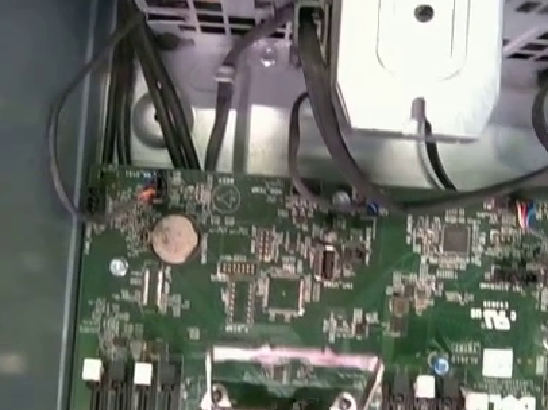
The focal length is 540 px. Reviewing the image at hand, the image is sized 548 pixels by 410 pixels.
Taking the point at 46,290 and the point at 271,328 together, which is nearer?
the point at 46,290

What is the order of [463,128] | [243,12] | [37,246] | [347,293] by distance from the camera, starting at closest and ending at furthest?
[463,128], [37,246], [243,12], [347,293]

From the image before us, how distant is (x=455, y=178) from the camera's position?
25.0cm

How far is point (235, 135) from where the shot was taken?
9.81 inches

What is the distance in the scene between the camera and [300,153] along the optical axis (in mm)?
242

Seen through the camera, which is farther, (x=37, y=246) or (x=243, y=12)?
(x=243, y=12)

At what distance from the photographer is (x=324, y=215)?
235mm

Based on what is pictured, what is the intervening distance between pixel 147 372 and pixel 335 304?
84 mm

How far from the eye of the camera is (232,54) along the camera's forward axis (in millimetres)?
242

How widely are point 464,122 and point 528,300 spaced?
0.394 feet

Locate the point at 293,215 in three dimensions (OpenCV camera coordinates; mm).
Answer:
(8, 4, 235)

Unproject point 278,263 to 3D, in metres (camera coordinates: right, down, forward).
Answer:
(0.002, 0.026, 0.234)

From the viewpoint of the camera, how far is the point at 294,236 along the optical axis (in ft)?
0.770

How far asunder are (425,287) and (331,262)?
0.044 metres

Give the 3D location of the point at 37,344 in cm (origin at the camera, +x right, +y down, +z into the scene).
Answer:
(-8.7, 5.1, 19.4)

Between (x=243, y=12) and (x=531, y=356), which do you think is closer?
(x=243, y=12)

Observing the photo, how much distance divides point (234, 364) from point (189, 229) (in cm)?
6.2

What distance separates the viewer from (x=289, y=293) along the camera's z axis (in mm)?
234

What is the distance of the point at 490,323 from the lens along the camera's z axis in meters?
0.237

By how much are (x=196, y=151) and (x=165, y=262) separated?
2.12 inches

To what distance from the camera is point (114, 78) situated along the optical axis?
247 millimetres

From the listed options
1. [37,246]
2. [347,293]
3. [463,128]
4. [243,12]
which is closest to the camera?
[463,128]

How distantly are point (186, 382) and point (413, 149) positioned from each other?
5.80 inches
